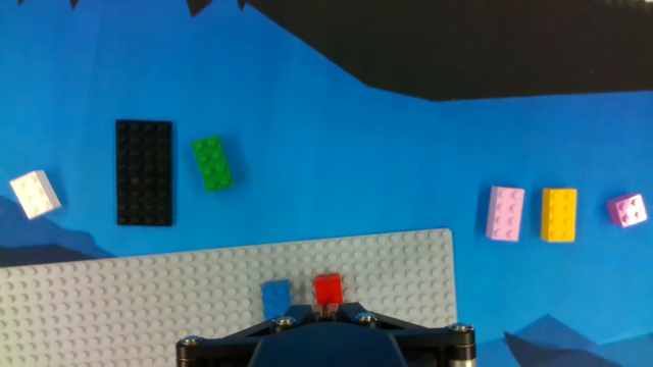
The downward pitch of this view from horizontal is 85 deg.
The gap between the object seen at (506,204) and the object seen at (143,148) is 0.192 m.
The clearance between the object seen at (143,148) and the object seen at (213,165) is 0.015 m.
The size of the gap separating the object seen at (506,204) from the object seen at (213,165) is 0.156 m.
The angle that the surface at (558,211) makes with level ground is 5 deg.
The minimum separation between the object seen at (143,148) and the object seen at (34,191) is 0.035 m.
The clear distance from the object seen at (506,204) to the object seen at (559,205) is 0.014 m.
